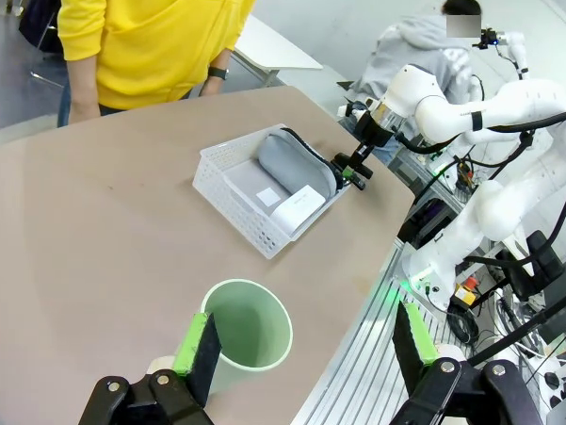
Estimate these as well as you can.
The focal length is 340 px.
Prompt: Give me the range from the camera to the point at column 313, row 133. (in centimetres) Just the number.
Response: 100.4

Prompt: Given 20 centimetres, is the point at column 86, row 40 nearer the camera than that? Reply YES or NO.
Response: NO

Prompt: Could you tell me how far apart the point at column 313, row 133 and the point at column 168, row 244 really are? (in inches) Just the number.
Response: 25.4

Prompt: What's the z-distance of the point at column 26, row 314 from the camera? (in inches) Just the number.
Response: 12.0

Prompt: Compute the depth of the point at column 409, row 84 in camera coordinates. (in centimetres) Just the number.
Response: 74.7

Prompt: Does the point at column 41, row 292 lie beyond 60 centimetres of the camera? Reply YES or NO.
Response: NO

